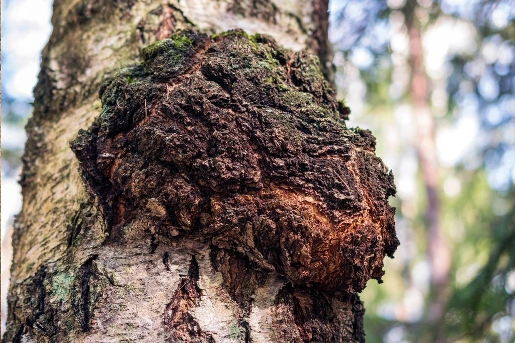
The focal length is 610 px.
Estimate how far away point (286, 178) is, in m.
0.553
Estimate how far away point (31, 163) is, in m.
0.636
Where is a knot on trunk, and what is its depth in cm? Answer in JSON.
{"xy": [241, 159], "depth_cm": 55.2}
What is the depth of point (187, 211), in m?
0.554
